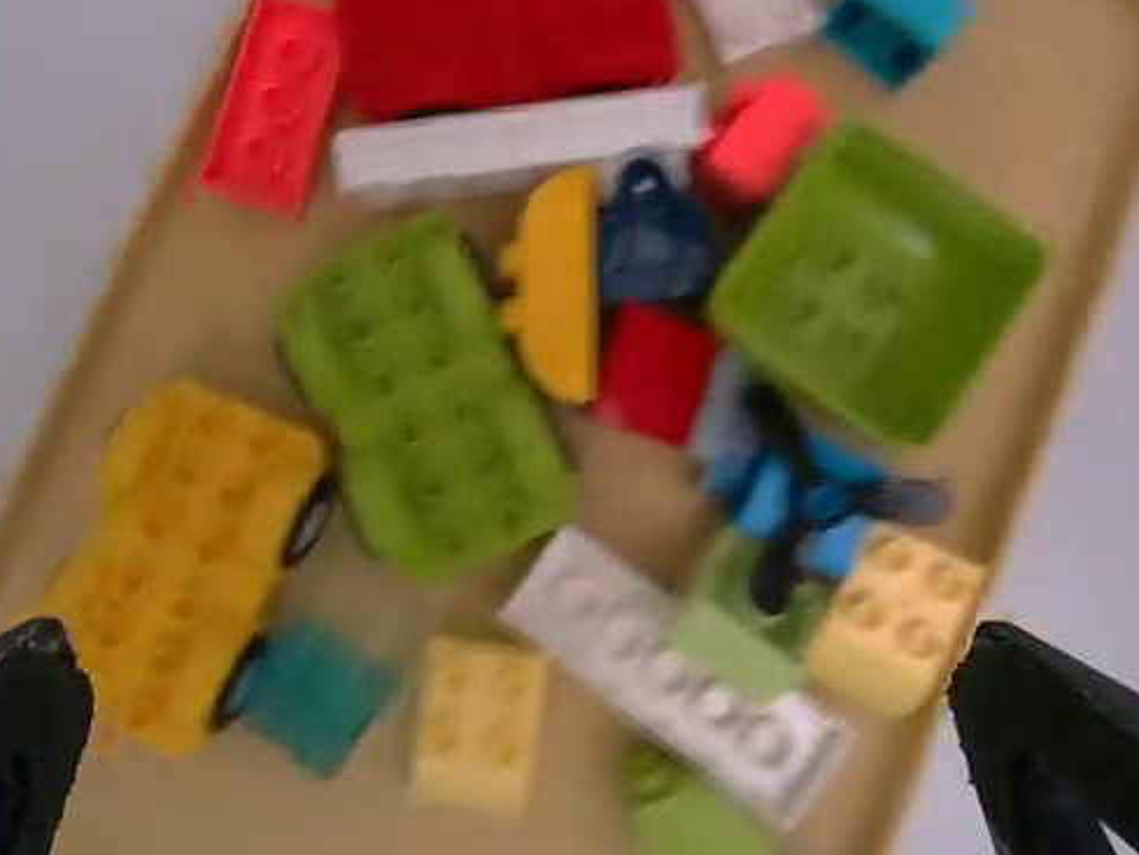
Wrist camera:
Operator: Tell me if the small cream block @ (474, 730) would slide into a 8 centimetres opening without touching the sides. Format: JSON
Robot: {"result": true}
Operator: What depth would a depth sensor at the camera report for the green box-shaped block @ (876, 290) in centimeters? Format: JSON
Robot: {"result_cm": 24.9}
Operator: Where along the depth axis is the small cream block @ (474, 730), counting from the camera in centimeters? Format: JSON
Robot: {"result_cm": 24.7}
